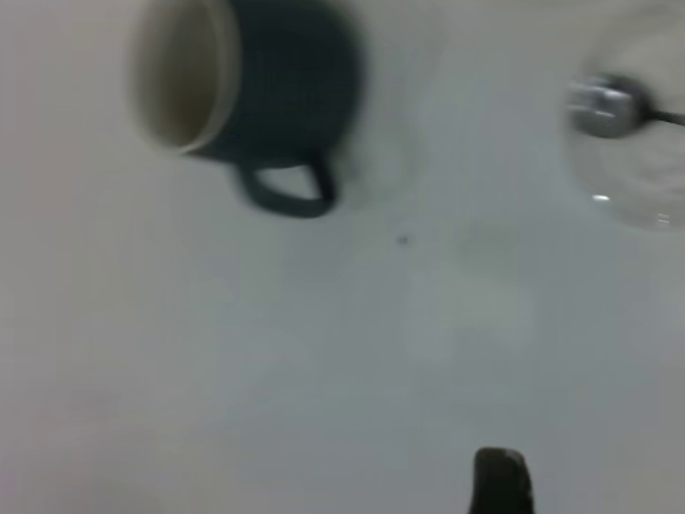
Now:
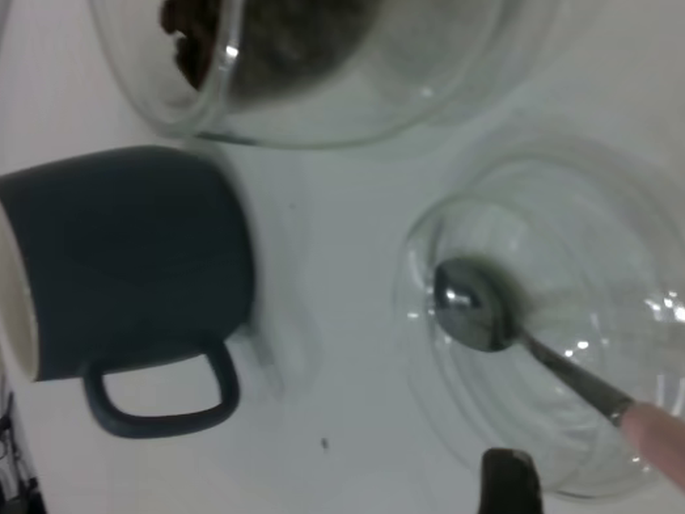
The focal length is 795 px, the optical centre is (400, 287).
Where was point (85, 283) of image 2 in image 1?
[259, 72]
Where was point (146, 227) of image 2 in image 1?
[295, 40]
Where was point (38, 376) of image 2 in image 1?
[200, 147]
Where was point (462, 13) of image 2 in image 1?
out of view
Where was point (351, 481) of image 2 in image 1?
[427, 266]
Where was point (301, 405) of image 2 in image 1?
[380, 211]
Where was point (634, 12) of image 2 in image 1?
out of view
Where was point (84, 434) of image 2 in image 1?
[23, 295]
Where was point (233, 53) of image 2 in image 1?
out of view
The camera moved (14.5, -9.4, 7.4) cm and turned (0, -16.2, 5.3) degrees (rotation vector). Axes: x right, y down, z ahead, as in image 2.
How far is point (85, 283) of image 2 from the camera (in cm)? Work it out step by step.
Same point in image 1: (259, 72)
Lens distortion: small
With the camera's turn undone = (259, 72) rotated by (0, 16.2, -5.3) degrees = (466, 78)
Disparity in x = 466 - 85 = 381 px
Pixels from centre = 466 - 400 = 66 px
Depth = (focal length × move right - pixels from centre × move ahead) / disparity = (795 × 14.5 - 66 × 7.4) / 381 = (11527.5 - 488.4) / 381 = 11039.1 / 381 = 29.0 cm
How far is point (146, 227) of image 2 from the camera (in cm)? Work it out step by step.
Same point in image 1: (295, 40)
Lens distortion: small
With the camera's turn undone = (295, 40) rotated by (0, 16.2, -5.3) degrees = (498, 41)
Disparity in x = 498 - 146 = 352 px
Pixels from centre = 498 - 400 = 98 px
Depth = (focal length × move right - pixels from centre × move ahead) / disparity = (795 × 14.5 - 98 × 7.4) / 352 = (11527.5 - 725.2) / 352 = 10802.3 / 352 = 30.7 cm
